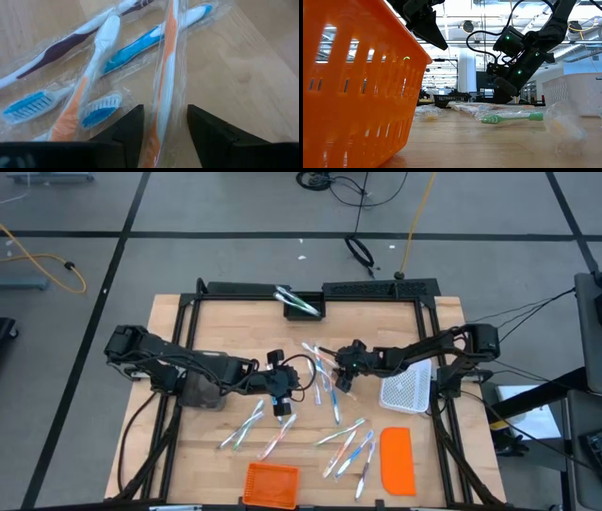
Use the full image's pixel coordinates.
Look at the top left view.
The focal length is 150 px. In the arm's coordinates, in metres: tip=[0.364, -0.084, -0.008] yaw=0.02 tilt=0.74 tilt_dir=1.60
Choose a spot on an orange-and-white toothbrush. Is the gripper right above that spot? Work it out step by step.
Orange-and-white toothbrush: pixel (167, 70)
Going straight down, the gripper lands at: (164, 110)
Offset right in the picture ~ 0.001 m
Offset up in the picture ~ 0.025 m
Picture right, in the arm's axes = (cos(yaw), sin(yaw)) = (cos(0.02), sin(0.02)) = (1.000, 0.020)
Picture up, in the arm's axes = (-sin(yaw), cos(yaw)) = (-0.020, 1.000)
Move = offset right * picture right + offset up * picture up = 0.001 * (1.000, 0.020) + 0.025 * (-0.020, 1.000) = (0.001, 0.025) m
New position = tip + move = (0.364, -0.084) + (0.001, 0.025) = (0.365, -0.059) m
Distance to move = sqrt(0.001**2 + 0.025**2) = 0.025 m
Lined up (within 0.02 m)? 0.025 >= 0.02, so no
